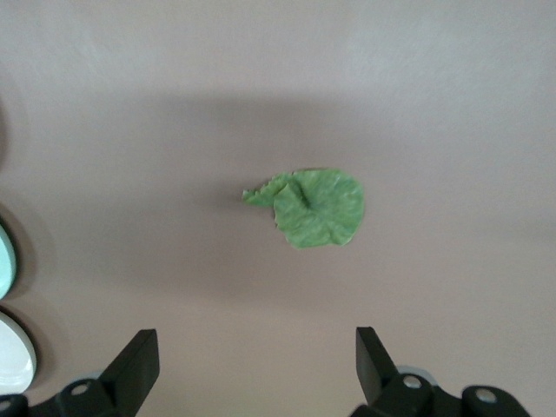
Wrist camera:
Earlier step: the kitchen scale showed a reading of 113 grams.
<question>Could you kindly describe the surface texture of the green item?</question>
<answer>Leafy, with visible veins</answer>
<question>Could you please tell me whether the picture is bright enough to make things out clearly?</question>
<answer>Yes, the picture is bright enough to make things out clearly.</answer>
<question>How far does the camera sit from the surface at (151, 77) in cm?</question>
<answer>39.3cm</answer>
<question>Give an estimate of the distance between the lettuce seen at (321, 208) and the surface at (288, 16). (in cm)</question>
<answer>21.5cm</answer>
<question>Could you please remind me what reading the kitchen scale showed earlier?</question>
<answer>The kitchen scale showed 113 grams.</answer>
<question>Which is nearer to us in this shot, the surface at (371, 368) or the lettuce seen at (321, 208)?</question>
<answer>the surface at (371, 368)</answer>
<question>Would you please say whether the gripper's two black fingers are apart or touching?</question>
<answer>Apart</answer>
